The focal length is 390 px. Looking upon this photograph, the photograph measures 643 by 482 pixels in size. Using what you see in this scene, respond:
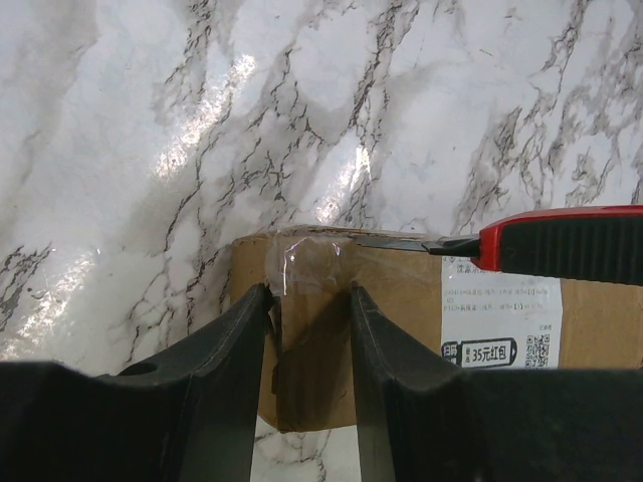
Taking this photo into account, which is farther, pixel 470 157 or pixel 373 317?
pixel 470 157

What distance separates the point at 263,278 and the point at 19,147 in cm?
11.5

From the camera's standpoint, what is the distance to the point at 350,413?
150 millimetres

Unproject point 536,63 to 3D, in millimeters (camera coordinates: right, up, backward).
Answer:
(161, 138, -296)

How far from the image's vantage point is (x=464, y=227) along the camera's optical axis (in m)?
0.269

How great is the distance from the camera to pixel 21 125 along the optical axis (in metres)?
0.160

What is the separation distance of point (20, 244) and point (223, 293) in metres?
0.087

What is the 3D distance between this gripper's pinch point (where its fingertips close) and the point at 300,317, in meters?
0.012

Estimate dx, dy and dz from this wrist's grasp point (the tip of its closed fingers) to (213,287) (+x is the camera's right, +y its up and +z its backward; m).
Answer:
(-0.049, -0.002, -0.047)

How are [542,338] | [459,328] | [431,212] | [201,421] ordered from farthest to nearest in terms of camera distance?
[431,212]
[542,338]
[459,328]
[201,421]

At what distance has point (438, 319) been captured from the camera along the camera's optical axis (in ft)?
0.542

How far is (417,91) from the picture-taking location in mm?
247

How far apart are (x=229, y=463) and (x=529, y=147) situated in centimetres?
30.0

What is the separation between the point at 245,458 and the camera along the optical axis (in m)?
0.105

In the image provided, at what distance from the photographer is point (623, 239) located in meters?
0.096

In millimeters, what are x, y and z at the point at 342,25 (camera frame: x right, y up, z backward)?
(10, 126, -223)

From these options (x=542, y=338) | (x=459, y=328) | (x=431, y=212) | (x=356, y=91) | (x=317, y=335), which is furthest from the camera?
(x=431, y=212)

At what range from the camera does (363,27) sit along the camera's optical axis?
0.751 feet

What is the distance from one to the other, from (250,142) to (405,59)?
11.5cm

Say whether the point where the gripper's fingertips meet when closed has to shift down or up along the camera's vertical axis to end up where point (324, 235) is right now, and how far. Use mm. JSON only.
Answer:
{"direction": "up", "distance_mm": 22}

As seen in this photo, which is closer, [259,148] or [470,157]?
[259,148]

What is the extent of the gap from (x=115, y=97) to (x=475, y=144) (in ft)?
0.724

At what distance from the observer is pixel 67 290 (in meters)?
0.168

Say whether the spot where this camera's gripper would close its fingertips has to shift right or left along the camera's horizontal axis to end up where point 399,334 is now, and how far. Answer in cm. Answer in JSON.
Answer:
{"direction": "right", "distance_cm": 2.4}

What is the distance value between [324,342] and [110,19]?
0.168 meters

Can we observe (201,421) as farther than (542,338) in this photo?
No

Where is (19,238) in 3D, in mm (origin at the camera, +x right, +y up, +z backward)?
(-126, 3, -160)
